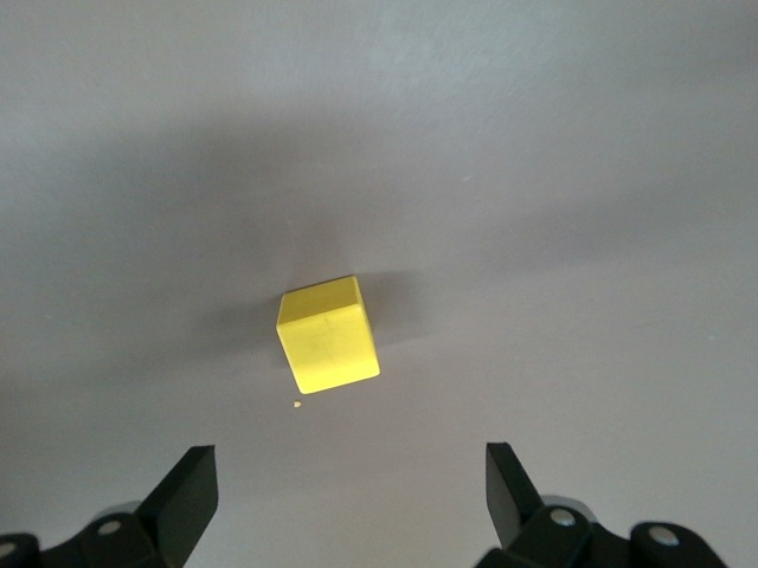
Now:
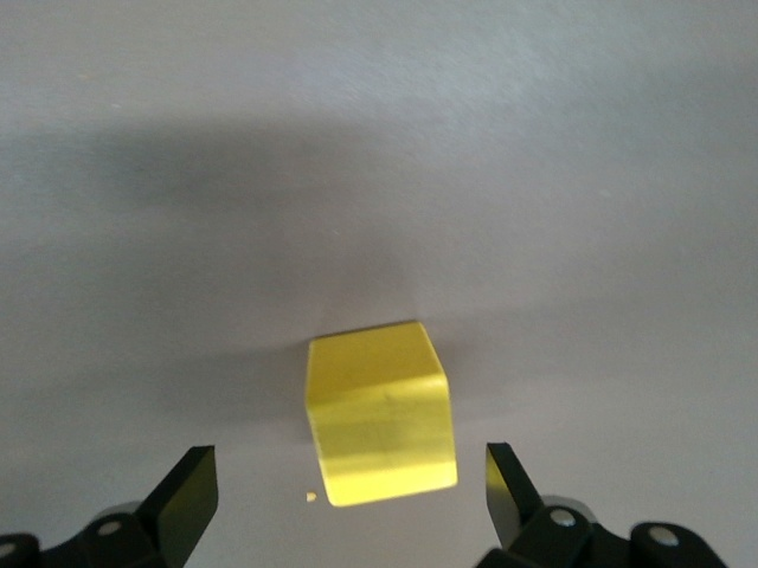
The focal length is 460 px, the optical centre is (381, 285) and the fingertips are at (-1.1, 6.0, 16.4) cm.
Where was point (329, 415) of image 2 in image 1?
[292, 334]
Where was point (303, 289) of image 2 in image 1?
[274, 261]
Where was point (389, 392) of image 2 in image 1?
[326, 317]
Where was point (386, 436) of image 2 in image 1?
[329, 345]
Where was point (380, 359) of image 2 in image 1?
[324, 300]
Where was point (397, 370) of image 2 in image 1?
[333, 304]
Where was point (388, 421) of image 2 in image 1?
[329, 336]
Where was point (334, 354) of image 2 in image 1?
[296, 300]
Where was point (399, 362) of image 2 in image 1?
[335, 300]
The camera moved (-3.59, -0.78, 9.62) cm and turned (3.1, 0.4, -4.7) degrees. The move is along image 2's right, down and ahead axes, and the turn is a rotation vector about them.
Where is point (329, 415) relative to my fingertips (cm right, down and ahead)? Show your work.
In image 1: (292, 334)
Lens distortion: small
With the camera's turn undone = (292, 334) rotated by (-3.1, -0.4, 4.7) degrees = (283, 352)
Disparity in y = 352 − 415 = -63 px
Pixels from centre = 352 − 285 = 67 px
Depth = (focal length × move down − pixels from centre × move ahead) / disparity = (460 × (-0.78) − 67 × 9.62) / (-63) = (-358.8 − 644.54) / (-63) = -1003.34 / (-63) = 15.9 cm
Right of the camera = (x − centre x) × depth / focal length = (329 − 381) × 15.9 / 460 = -1.8 cm
Down from the camera = (y − centre y) × depth / focal length = (415 − 285) × 15.9 / 460 = 4.5 cm
Offset = (right, down, depth) − fingertips = (-1.8, 4.5, 15.9) − (-1.1, 6.0, 16.4) = (-0.7, -1.5, -0.5) cm
Between the fingers? maybe
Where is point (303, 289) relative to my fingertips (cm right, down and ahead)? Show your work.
In image 1: (274, 261)
Lens distortion: small
With the camera's turn undone = (274, 261) rotated by (-3.1, -0.4, 4.7) degrees = (272, 277)
Disparity in x = 272 − 303 = -31 px
Pixels from centre = 272 − 381 = -109 px
Depth = (focal length × move right − pixels from centre × move ahead) / disparity = (460 × (-3.59) − (-109) × 9.62) / (-31) = (-1651.4 − (-1048.58)) / (-31) = -602.82 / (-31) = 19.4 cm
Right of the camera = (x − centre x) × depth / focal length = (303 − 381) × 19.4 / 460 = -3.3 cm
Down from the camera = (y − centre y) × depth / focal length = (289 − 285) × 19.4 / 460 = 0.2 cm
Offset = (right, down, depth) − fingertips = (-3.3, 0.2, 19.4) − (-1.1, 6.0, 16.4) = (-2.2, -5.8, 3.0) cm
Between the fingers? no
